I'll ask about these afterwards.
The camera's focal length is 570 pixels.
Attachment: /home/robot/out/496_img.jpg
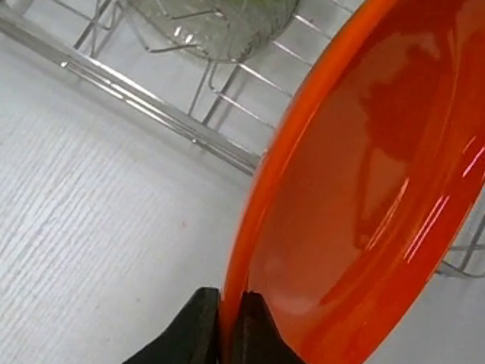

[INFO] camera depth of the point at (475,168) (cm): 21.2
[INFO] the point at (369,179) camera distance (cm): 19.1
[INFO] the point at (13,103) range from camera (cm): 43.1
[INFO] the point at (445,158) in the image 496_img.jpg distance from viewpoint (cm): 20.9
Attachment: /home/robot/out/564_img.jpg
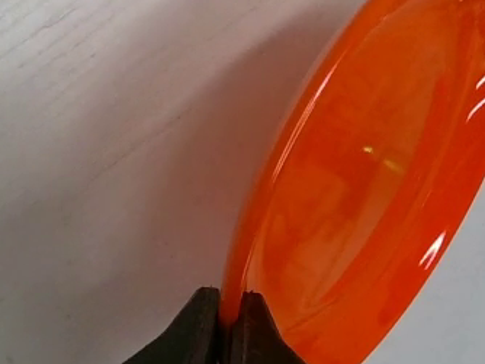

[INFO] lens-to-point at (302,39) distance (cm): 21.1
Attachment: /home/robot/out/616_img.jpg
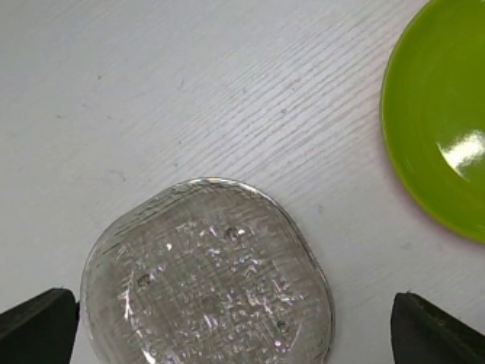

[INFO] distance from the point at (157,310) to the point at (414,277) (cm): 15.6
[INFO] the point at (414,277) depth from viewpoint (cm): 32.5
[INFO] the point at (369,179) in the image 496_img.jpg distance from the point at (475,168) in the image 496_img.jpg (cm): 4.9
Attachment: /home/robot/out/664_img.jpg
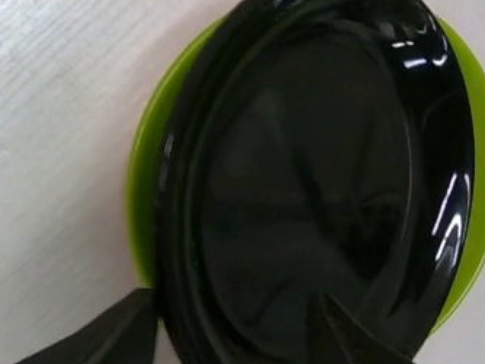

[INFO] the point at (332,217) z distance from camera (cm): 20.4
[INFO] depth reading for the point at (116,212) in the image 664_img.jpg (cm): 21.2
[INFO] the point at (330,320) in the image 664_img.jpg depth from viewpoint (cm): 11.5
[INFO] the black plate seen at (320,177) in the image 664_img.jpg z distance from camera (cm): 20.1
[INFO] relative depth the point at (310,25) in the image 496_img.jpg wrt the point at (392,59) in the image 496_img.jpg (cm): 31.8
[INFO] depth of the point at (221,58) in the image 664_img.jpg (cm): 17.4
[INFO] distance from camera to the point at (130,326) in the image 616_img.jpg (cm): 35.1
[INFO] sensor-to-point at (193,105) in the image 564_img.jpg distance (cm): 19.8
